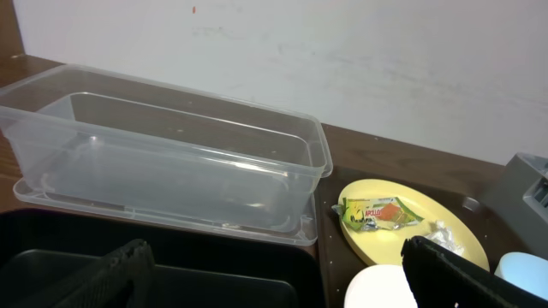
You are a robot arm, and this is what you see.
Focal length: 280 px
Aiming the tool tip at the black tray near [217, 272] without moving forward requires 54 mm to the left and 142 mm down.
The axial distance from the jaws to the yellow plate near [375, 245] is 180 mm.
Only counting the approach direction, the black tray near [217, 272] is forward of the fingertip plane by 114 mm.
Compared with the fingertips, the yellow plate sits off to the side by 119 mm to the right.
